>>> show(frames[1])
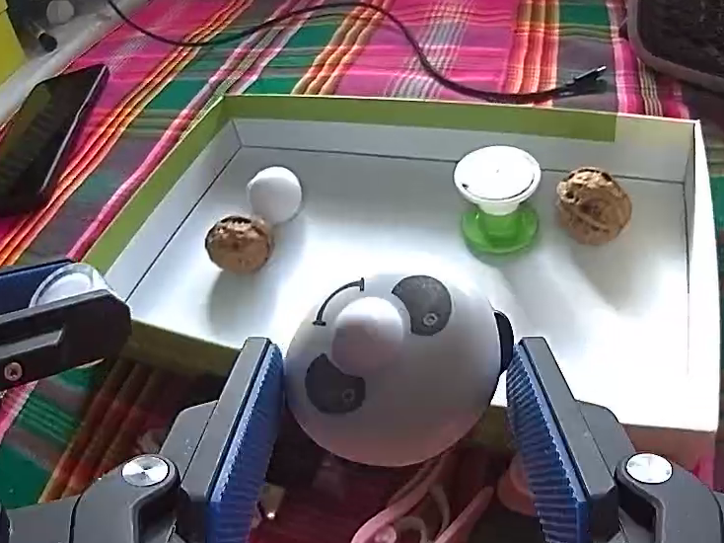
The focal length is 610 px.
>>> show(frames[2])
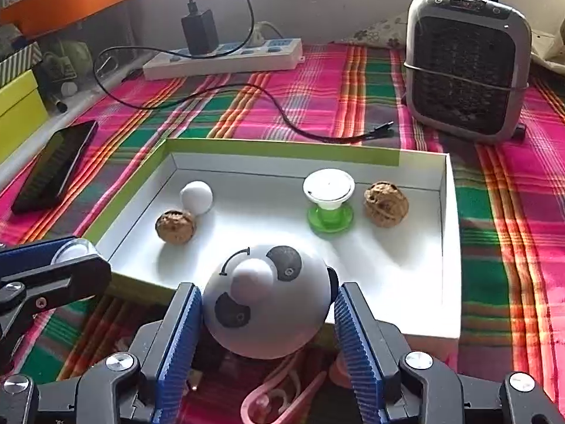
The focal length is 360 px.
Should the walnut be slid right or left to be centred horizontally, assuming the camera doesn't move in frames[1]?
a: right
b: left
b
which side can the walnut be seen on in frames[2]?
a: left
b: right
b
